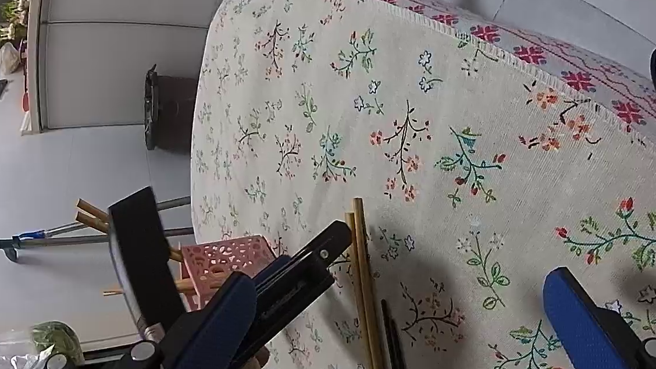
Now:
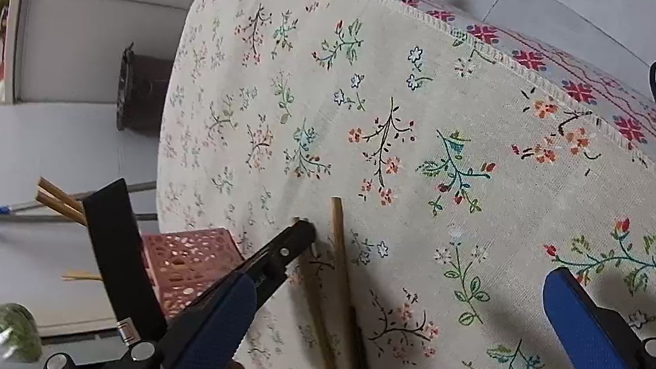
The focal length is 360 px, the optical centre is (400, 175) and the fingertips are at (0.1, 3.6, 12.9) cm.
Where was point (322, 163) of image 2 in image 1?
[347, 167]
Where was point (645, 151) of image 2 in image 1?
[644, 132]
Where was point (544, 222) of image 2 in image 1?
[554, 207]
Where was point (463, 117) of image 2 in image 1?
[473, 113]
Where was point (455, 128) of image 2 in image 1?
[466, 125]
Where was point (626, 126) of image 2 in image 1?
[624, 109]
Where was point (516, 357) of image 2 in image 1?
[537, 337]
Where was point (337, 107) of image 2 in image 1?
[357, 113]
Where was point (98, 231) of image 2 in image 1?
[126, 240]
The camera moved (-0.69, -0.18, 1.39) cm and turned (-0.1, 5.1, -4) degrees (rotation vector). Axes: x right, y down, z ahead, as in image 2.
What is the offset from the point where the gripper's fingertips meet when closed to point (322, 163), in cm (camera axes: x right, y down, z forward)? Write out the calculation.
In image 1: (347, 167)
Lens distortion: small
With the camera's turn undone = (347, 167) rotated by (0.1, -5.1, 4) degrees = (314, 161)
Parallax in x = 314 - 322 = -8 px, too small to triangulate
Depth ~ 24.4 cm
Right of the camera = (x - centre x) * depth / focal length = (322 - 400) * 24.4 / 360 = -5.3 cm
Down from the camera = (y - centre y) * depth / focal length = (163 - 175) * 24.4 / 360 = -0.8 cm
From the fingertips = (right, down, depth) - fingertips = (-5.3, -0.8, 24.4) - (0.1, 3.6, 12.9) = (-5.4, -4.4, 11.5) cm
Would closing now pinch that exact spot? no
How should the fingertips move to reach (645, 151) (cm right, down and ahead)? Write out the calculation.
In image 1: (644, 132)
Lens distortion: large, but it mostly cancels out here
With the camera's turn undone = (644, 132) rotated by (0.1, -5.1, 4) degrees = (602, 149)
Parallax in x = 602 - 645 = -43 px
Pixels from centre = 602 - 400 = 202 px
Depth = (focal length * move right - pixels from centre * move ahead) / parallax = (360 * (-0.69) - 202 * 1.39) / (-43) = (-248.4 - 280.78) / (-43) = -529.18 / (-43) = 12.3 cm
Right of the camera ~ 10.1 cm
Down from the camera ~ -1.0 cm
From the fingertips = (right, down, depth) - fingertips = (10.1, -1.0, 12.3) - (0.1, 3.6, 12.9) = (10.0, -4.6, -0.6) cm
Would closing now pinch that exact spot? no
